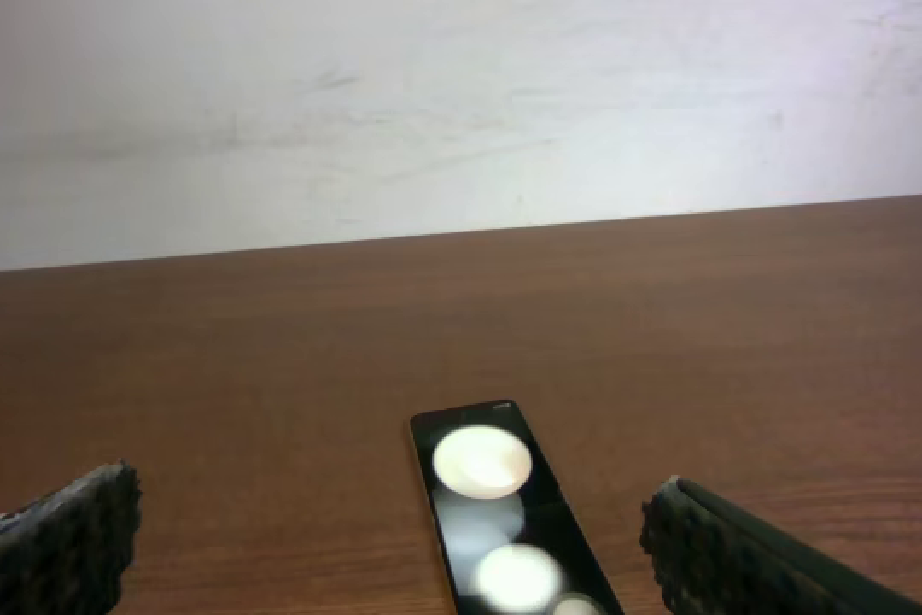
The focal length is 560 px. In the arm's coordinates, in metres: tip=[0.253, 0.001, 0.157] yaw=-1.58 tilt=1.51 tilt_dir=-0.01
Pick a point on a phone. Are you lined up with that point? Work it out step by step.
Phone: at (523, 569)
Spot straight below the gripper: below the image
Offset right in the image ≈ 0.042 m
Offset up in the image ≈ 0.098 m
Image right, in the arm's axes = (cos(yaw), sin(yaw)) = (cos(-1.58), sin(-1.58)) = (-0.009, -1.000)
Image up, in the arm's axes = (-sin(yaw), cos(yaw)) = (1.000, -0.009)
Move = offset right × image right + offset up × image up = 0.042 × (-0.009, -1.000) + 0.098 × (1.000, -0.009) = (0.098, -0.043) m
Goal = tip + move = (0.253, 0.001) + (0.098, -0.043) = (0.351, -0.042) m
Distance to move = √(0.098² + (-0.043)²) = 0.107 m
Lined up (within 0.02 m)? 0.107 ≥ 0.02, so no
